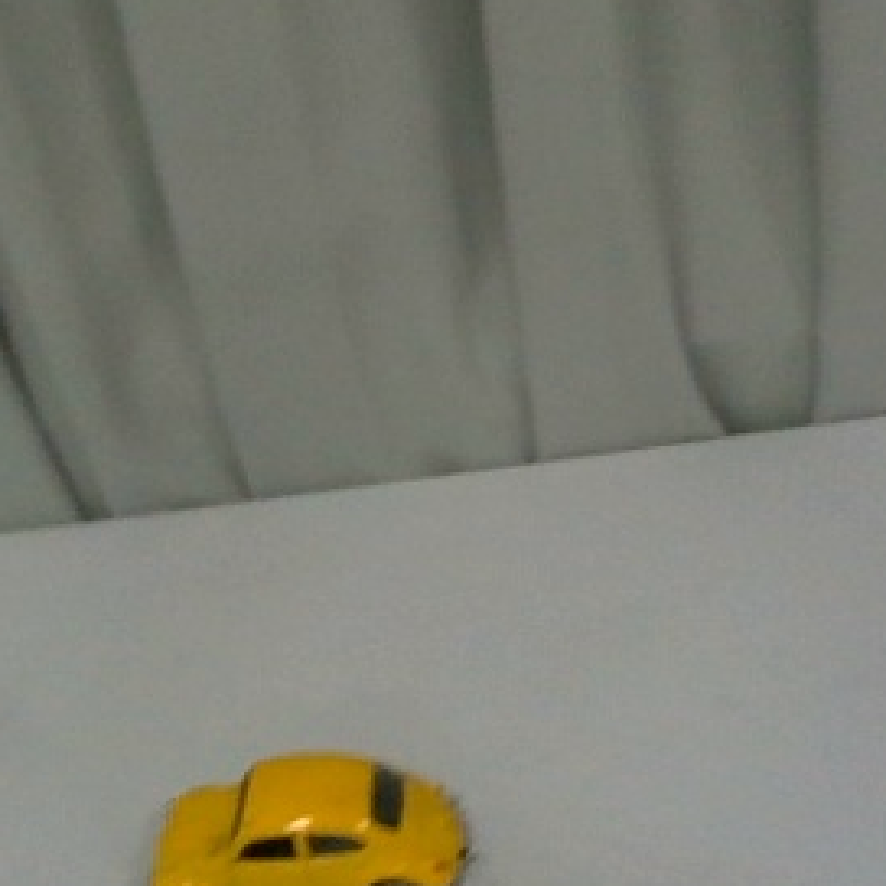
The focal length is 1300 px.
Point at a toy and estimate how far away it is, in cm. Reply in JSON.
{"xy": [327, 828], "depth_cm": 41.4}
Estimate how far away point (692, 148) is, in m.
0.53
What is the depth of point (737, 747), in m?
0.45
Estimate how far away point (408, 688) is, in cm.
51.5
